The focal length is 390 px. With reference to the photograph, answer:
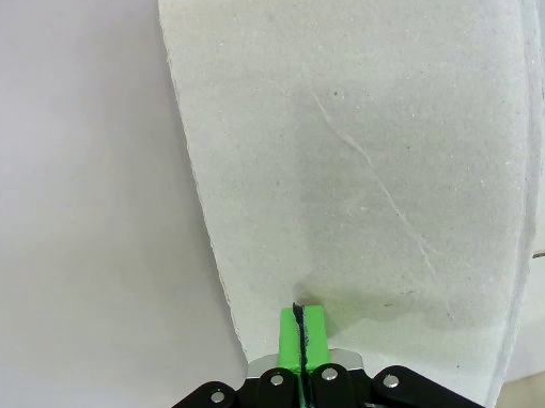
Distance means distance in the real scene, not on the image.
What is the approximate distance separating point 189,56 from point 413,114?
0.079 metres

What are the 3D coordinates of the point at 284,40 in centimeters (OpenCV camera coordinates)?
(0.4, -5.3, 11.7)

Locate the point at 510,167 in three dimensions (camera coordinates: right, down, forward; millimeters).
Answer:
(78, -13, 111)

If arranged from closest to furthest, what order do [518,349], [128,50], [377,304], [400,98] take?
[400,98] < [377,304] < [128,50] < [518,349]

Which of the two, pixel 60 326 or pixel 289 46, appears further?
pixel 60 326

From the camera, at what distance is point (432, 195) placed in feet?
0.403

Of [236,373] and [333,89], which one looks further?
[236,373]

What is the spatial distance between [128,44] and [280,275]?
0.137 m

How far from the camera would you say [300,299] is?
0.507 feet

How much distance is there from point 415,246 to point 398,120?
0.045 metres

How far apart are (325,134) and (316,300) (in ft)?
0.221

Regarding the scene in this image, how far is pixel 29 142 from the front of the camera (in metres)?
0.202

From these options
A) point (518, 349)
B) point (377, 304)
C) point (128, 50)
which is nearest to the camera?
point (377, 304)

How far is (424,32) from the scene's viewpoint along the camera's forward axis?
4.07 inches

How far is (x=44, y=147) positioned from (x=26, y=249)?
8.0 centimetres

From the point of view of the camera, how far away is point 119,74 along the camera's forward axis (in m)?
0.185

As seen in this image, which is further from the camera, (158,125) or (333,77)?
(158,125)

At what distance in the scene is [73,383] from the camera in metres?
0.283

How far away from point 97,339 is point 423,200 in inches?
9.75

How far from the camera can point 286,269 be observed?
0.151 m

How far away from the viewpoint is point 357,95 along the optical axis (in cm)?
11.8

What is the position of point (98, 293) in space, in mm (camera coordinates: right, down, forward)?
(-118, 60, 240)

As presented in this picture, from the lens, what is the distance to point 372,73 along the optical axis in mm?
113
